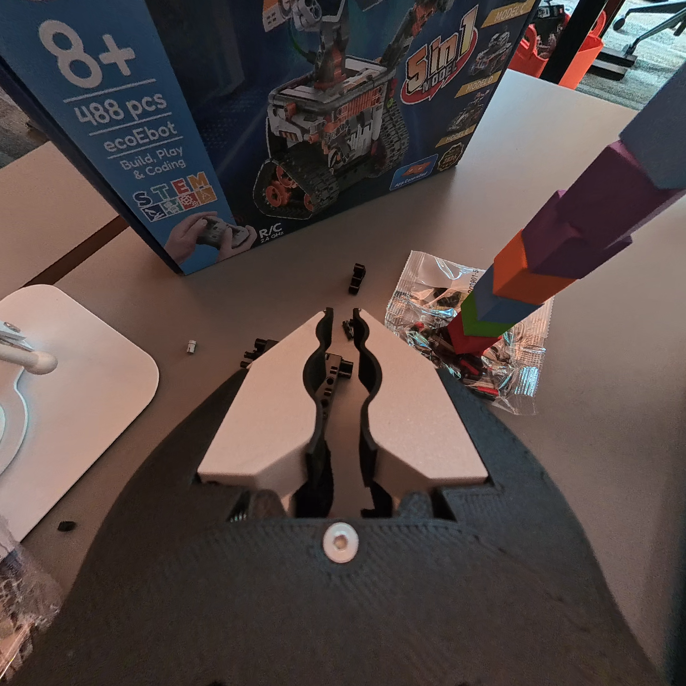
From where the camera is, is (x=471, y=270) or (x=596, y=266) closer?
(x=596, y=266)

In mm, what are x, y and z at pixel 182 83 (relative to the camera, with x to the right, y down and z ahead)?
(-81, -130, 144)

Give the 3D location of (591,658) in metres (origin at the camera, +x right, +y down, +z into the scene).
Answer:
(0.033, 0.042, 0.038)

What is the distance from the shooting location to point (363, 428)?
75 millimetres

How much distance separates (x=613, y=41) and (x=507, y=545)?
3.135 metres

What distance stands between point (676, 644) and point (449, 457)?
0.239m

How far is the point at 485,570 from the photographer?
0.046 m

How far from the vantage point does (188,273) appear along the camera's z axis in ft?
0.847

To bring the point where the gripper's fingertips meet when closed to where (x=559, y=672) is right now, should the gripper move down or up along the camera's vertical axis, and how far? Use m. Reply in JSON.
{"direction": "down", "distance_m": 0.058}

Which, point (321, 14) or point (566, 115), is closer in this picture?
point (321, 14)

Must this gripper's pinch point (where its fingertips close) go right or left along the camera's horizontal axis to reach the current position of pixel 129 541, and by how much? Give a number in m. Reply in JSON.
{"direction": "left", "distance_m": 0.039}

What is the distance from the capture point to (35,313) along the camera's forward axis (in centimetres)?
23.8

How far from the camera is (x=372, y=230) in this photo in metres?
0.285

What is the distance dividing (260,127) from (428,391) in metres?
0.193

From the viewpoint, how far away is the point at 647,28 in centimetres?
188.8

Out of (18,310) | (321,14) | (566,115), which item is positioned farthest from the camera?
(566,115)

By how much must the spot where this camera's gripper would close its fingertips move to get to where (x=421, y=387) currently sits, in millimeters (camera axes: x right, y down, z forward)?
(24, 29, -65)

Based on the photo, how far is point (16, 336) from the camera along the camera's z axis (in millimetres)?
207

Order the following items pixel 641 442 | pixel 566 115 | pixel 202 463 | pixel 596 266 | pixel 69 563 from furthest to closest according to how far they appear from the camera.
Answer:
pixel 566 115
pixel 641 442
pixel 69 563
pixel 596 266
pixel 202 463

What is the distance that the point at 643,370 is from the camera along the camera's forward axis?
230mm

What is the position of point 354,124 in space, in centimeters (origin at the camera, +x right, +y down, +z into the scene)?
(0.9, -16.0, 21.1)

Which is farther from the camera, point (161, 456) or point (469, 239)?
point (469, 239)

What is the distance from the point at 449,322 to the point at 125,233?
31.4 centimetres

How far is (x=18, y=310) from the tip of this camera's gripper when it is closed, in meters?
0.284

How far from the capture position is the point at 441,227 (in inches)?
11.34

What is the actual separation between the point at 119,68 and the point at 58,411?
0.217 meters

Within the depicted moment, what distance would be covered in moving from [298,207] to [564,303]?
25.0 cm
